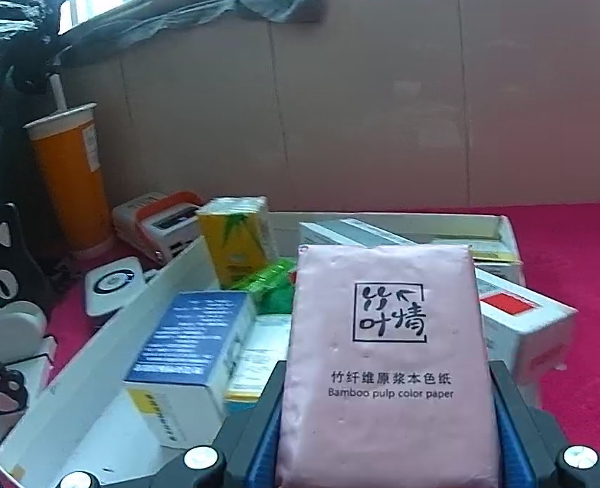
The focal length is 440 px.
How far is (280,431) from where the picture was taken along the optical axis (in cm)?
8.2

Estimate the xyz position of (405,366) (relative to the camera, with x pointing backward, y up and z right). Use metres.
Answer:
(-0.084, -0.025, 0.021)

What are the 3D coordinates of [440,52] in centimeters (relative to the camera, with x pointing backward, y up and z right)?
(-38.9, 18.9, 13.0)

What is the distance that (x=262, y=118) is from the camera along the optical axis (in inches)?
18.22

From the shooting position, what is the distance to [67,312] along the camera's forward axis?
36.8 cm

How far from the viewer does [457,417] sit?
0.08 meters

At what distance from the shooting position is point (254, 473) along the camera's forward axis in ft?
0.23

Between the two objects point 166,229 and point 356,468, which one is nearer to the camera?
point 356,468

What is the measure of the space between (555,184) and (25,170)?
64.3 cm

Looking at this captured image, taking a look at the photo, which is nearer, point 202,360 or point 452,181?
point 202,360

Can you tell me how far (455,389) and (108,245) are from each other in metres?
0.48

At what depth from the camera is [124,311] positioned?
0.922ft

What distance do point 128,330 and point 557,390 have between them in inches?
10.59

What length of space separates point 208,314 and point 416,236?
19.0 centimetres

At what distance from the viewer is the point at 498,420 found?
0.08 meters

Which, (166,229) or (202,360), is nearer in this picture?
(202,360)

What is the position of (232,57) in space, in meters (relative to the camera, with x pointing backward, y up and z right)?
(-0.442, 0.196, -0.079)

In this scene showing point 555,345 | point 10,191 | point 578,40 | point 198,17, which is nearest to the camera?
point 555,345

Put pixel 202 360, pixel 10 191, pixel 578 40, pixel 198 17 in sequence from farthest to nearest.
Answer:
pixel 10 191 → pixel 198 17 → pixel 578 40 → pixel 202 360

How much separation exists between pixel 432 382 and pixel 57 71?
59.4 cm

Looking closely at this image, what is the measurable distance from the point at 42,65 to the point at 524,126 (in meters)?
0.58

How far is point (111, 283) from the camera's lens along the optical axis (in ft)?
1.22

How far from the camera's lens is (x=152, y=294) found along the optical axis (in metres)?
0.31
